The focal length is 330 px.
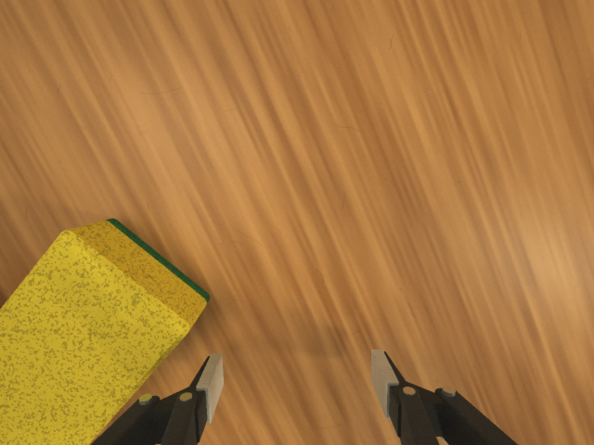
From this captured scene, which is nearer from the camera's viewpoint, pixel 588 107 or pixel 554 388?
pixel 588 107

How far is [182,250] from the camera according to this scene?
6.54 inches

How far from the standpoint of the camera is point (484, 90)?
0.513 ft

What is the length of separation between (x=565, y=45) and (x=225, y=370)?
9.04 inches

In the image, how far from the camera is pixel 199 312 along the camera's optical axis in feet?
0.49

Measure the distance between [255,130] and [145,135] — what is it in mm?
53

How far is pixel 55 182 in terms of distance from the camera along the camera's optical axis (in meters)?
0.16

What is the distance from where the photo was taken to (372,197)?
16.3cm

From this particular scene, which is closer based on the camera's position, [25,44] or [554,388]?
[25,44]

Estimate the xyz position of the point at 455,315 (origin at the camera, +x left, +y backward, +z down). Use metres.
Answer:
(-0.083, -0.173, 0.049)

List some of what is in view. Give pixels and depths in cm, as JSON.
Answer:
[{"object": "sponge", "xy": [88, 333], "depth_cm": 13.4}]

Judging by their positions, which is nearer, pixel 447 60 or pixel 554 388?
pixel 447 60

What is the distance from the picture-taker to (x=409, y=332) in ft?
0.57

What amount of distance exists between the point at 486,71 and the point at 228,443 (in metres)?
0.23

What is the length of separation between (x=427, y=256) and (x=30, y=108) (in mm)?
204

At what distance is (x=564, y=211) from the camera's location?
0.17 meters

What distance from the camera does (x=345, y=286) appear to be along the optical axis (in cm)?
17.0

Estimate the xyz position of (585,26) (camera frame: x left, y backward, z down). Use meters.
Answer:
(-0.133, -0.153, -0.090)
